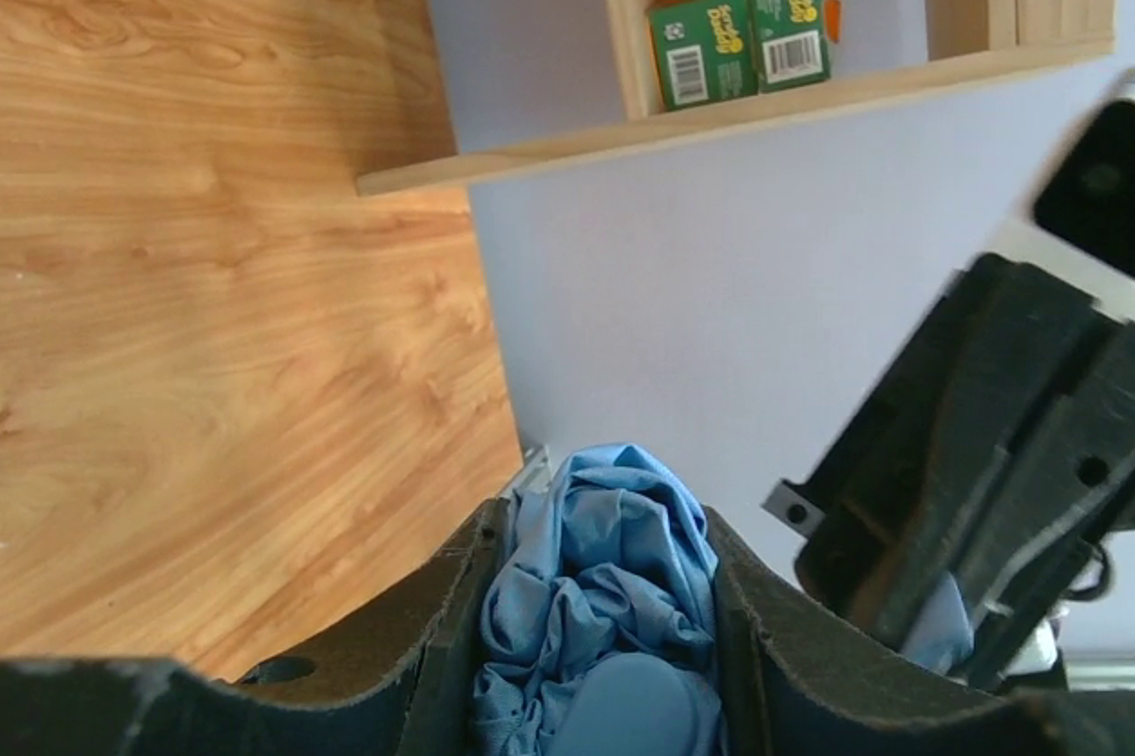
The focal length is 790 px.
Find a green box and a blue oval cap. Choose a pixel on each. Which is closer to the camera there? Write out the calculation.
Green box: at (808, 67), depth ≈ 50.6 cm
Blue oval cap: at (621, 749), depth ≈ 9.1 cm
Comparison: 9.1 < 50.6
Answer: blue oval cap
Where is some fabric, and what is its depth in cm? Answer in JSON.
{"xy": [600, 592], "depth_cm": 9.8}
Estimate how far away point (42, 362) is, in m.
0.315
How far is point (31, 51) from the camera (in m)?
0.323
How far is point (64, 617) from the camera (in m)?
0.313
